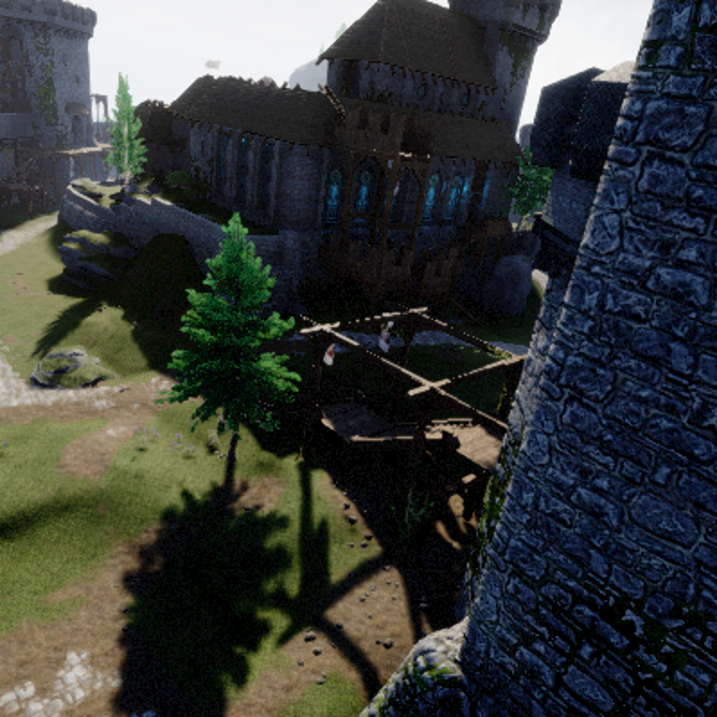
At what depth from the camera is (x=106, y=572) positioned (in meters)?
20.2

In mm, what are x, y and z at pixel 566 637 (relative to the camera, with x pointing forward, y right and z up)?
(9914, 3588, -4806)

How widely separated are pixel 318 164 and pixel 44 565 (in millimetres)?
29868

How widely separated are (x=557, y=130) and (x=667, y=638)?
11.3 metres

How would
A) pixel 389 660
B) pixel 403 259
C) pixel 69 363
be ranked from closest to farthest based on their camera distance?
1. pixel 389 660
2. pixel 69 363
3. pixel 403 259

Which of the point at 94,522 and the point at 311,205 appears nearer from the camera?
the point at 94,522

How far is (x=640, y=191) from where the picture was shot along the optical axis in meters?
7.85

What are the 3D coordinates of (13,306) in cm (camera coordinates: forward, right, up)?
(4177, -2528, 380)

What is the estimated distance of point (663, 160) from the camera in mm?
7581

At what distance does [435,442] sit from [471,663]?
36.4 ft

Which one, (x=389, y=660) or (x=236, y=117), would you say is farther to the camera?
(x=236, y=117)

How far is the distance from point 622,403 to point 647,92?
4235 mm

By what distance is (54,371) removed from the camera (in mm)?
32338

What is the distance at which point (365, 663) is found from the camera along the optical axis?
17.7 m

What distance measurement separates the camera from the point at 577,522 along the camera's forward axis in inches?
369

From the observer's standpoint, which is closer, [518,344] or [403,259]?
[403,259]

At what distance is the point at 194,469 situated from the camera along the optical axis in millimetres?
25652

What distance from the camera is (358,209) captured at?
145 feet

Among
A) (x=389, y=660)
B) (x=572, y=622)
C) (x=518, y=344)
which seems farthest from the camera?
(x=518, y=344)

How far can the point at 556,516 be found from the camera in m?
9.66

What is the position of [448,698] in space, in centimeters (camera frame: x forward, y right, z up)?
(1174, 183, -697)

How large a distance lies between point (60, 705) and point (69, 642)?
6.97ft

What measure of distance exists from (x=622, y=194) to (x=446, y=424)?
60.7 feet
